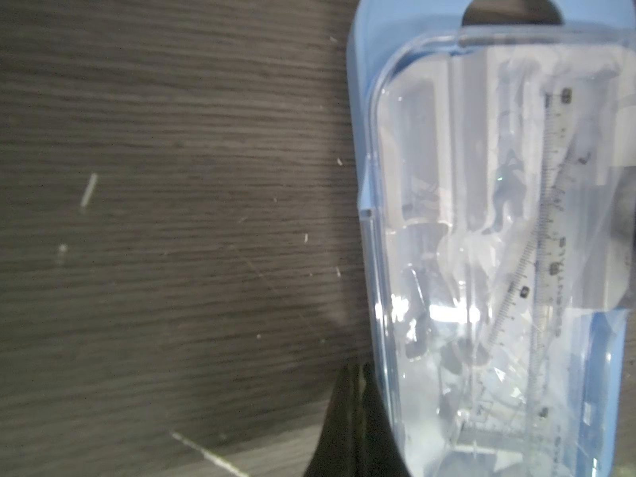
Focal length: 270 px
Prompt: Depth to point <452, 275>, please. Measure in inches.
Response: Around 3.2 in.

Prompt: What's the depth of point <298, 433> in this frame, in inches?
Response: Looks like 3.9 in.

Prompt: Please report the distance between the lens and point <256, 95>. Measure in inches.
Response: About 3.1 in from the camera.

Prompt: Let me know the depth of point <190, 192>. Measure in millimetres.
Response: Around 80 mm.

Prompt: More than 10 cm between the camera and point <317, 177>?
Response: no

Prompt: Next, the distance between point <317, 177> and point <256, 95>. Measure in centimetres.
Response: Best guess: 2.8 cm.

